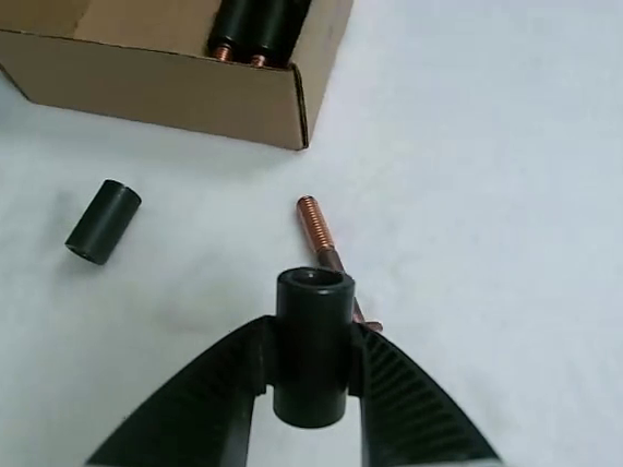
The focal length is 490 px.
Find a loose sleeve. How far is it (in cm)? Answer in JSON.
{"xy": [104, 222], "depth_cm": 21.0}
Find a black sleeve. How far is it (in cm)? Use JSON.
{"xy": [313, 326], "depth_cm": 12.3}
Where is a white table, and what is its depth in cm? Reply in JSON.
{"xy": [536, 165], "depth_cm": 22.9}
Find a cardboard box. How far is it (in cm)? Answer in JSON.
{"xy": [165, 92], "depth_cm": 22.1}
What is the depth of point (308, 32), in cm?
19.6
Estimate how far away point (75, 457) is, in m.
0.188
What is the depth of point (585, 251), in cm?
21.2
